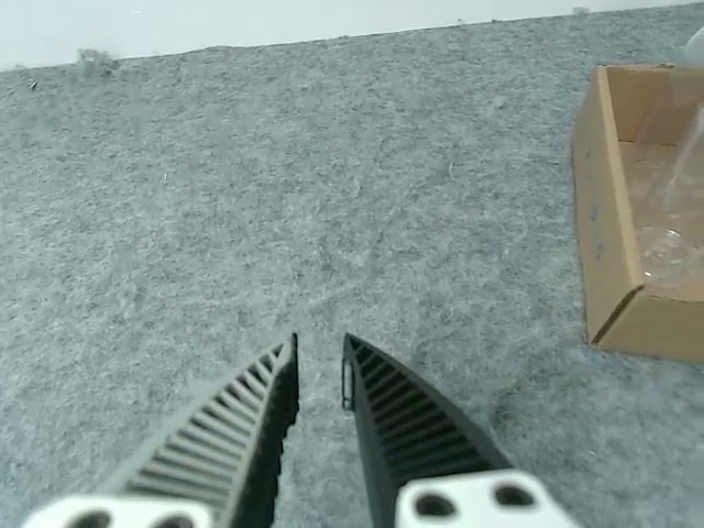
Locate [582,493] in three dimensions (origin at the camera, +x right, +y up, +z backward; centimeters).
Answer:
(9.3, -9.0, -19.9)

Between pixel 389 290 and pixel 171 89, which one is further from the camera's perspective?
pixel 171 89

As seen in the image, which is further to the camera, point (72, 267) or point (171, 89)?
point (171, 89)

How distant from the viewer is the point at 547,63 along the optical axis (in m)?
0.394

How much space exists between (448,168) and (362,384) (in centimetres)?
22.4

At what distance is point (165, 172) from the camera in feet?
1.146

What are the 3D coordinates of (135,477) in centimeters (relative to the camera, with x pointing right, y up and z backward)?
(-3.5, -3.4, -8.1)

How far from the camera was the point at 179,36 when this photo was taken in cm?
47.8

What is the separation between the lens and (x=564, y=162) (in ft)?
1.034

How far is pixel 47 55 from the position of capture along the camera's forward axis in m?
0.490

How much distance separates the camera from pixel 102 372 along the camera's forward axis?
24.9cm

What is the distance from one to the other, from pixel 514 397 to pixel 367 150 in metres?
0.186

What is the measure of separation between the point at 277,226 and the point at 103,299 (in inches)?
4.13

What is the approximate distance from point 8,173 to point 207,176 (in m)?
0.154

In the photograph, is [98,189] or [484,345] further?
[98,189]

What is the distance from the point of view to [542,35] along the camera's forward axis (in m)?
0.421

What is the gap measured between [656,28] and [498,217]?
0.934ft

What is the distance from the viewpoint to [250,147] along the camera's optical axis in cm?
34.7

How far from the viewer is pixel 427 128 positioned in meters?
0.342

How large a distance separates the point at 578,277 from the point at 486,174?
8.7cm

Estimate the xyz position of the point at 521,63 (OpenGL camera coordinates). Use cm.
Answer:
(13.6, 16.3, -39.5)
